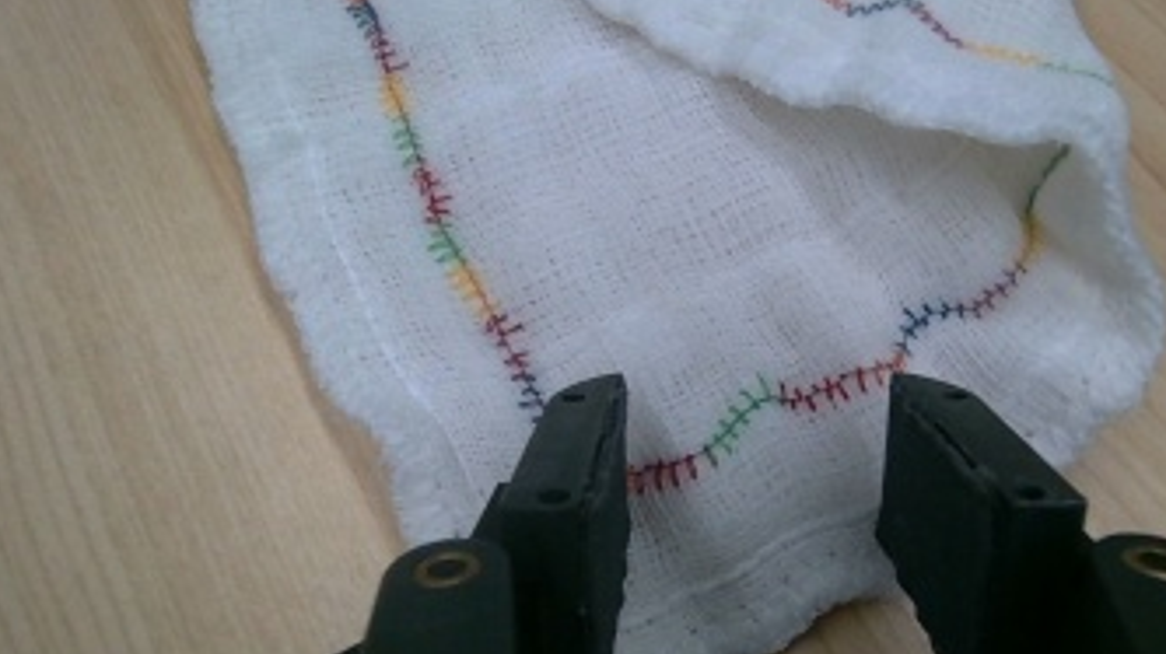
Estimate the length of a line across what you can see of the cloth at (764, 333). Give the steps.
True size ≈ 13.7 cm
Endpoints: (302, 333), (1160, 333)
Apparent size = 1160 - 302 = 858 px
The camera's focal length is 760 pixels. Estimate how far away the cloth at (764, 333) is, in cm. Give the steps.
Distance = focal length * true size / apparent size = 760 * 13.7 / 858 = 12.1 cm
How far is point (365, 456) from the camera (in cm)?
11.3
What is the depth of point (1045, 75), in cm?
13.4
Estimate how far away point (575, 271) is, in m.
0.12
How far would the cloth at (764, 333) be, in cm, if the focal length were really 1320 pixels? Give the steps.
Distance = focal length * true size / apparent size = 1320 * 13.7 / 858 = 21.1 cm
